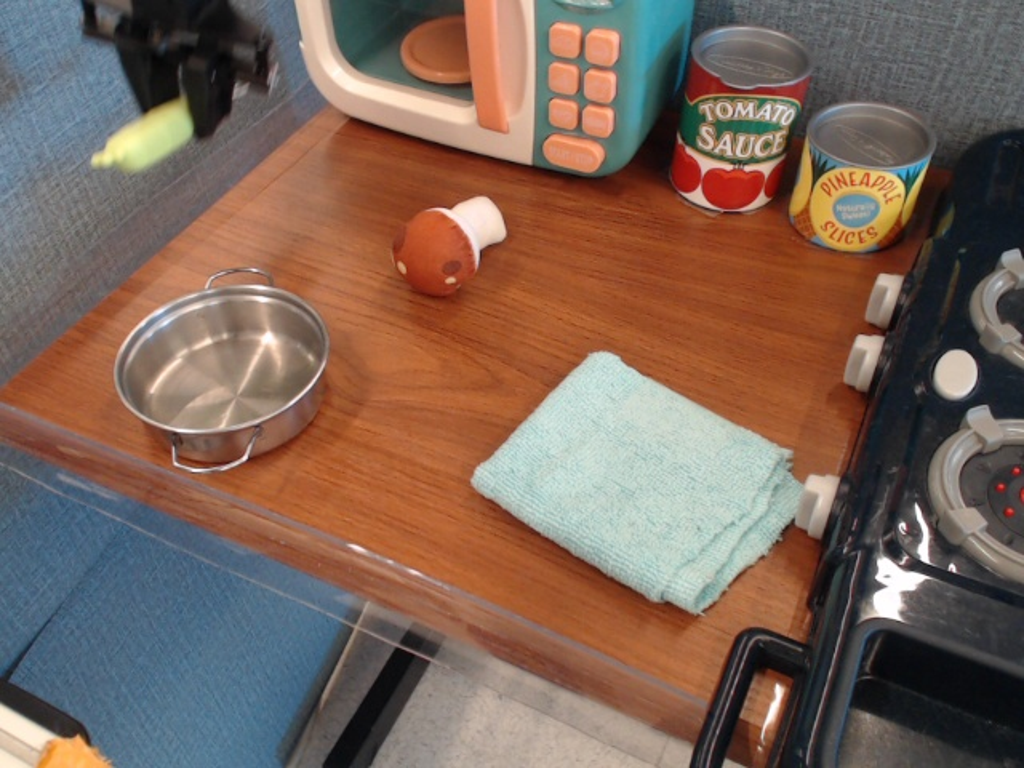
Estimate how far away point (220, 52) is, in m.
0.477
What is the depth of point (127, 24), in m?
0.478
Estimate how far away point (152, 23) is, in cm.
46.3
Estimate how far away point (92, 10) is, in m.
0.482
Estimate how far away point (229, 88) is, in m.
0.509
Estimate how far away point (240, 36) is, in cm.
46.5
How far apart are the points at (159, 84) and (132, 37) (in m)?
0.031
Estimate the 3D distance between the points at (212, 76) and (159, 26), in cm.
3.2
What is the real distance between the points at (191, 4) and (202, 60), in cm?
2.6
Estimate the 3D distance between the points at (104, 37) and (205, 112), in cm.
6.1
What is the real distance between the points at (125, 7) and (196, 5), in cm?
3.5
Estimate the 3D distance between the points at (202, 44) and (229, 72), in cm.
1.8
